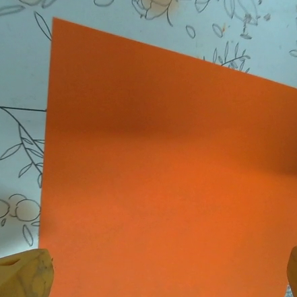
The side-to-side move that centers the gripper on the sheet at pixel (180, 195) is 0.6 cm right.
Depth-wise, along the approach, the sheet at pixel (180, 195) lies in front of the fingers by 4.9 cm.
